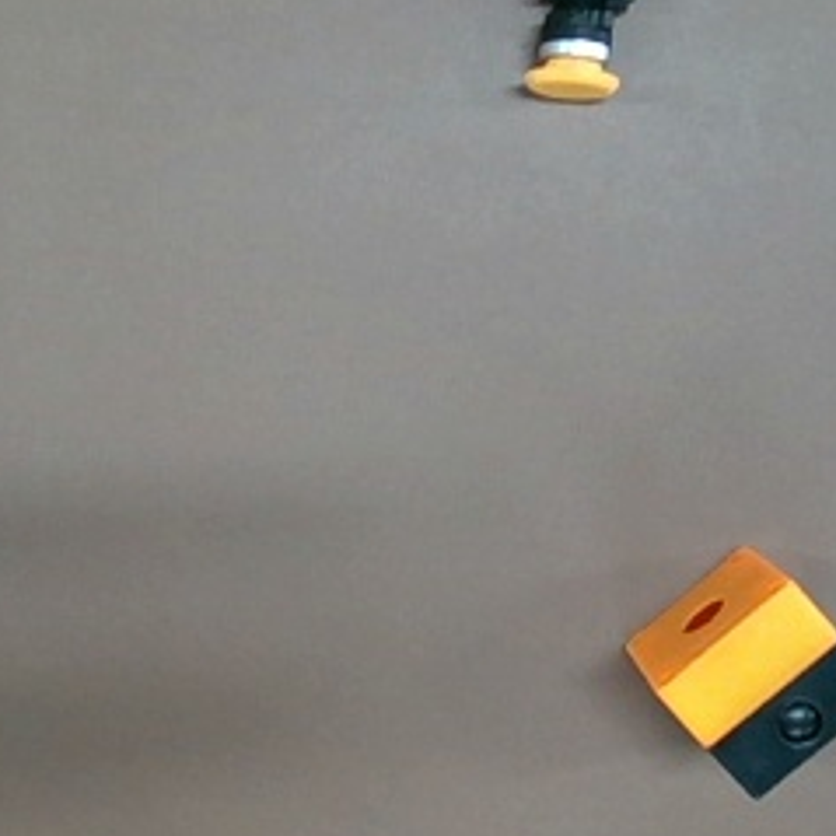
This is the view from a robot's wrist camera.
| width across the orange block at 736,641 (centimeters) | 7.1 |
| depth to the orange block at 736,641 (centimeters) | 55.2 |
